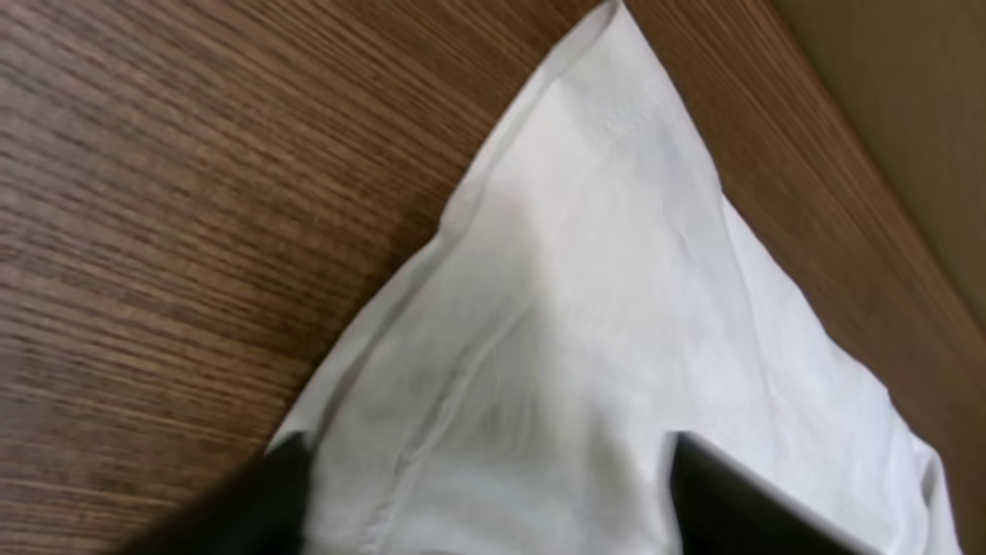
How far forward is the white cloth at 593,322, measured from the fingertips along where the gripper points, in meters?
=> That'd be 0.056 meters.
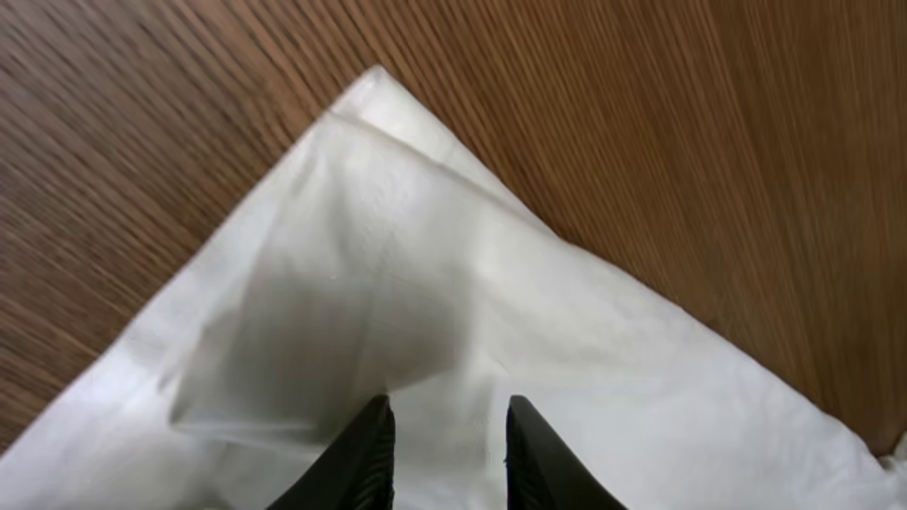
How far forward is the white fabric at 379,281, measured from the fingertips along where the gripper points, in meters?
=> That'd be 0.037 meters.
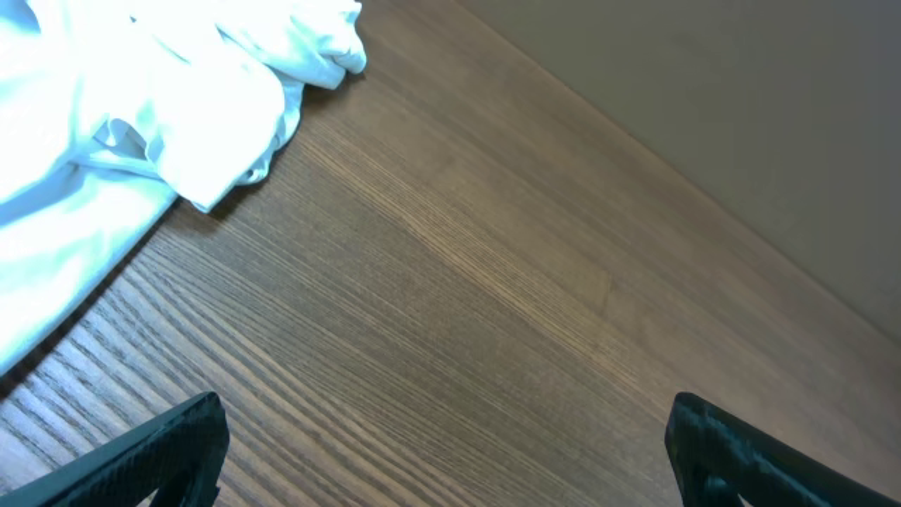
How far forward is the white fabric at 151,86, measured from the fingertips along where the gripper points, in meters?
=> That'd be 0.167 meters.
